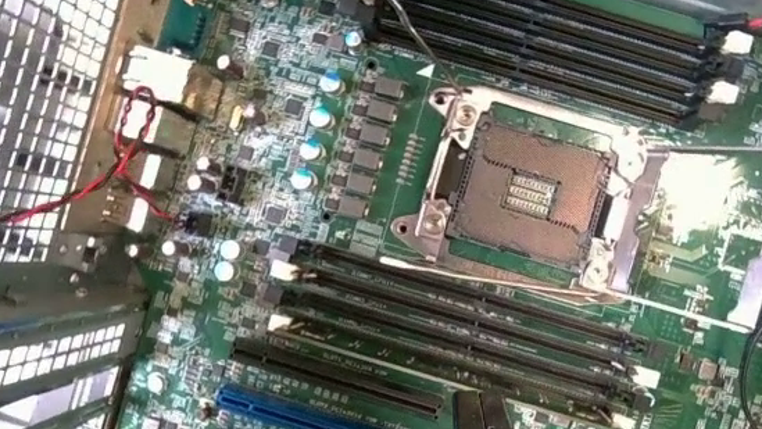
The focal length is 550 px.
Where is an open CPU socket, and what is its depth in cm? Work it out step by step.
Position in the image: (530, 181)
Opposite edges: (432, 168), (625, 212)
Size in the image = √((625 − 432)² + (212 − 168)²) = 198 px
Actual size ≈ 8.1 cm
Distance from the camera = focal length × actual size ÷ size in the image = 550 × 8.1 ÷ 198 = 22.5 cm
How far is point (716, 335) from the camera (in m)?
0.226
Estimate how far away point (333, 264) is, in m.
0.228
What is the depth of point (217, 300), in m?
0.232
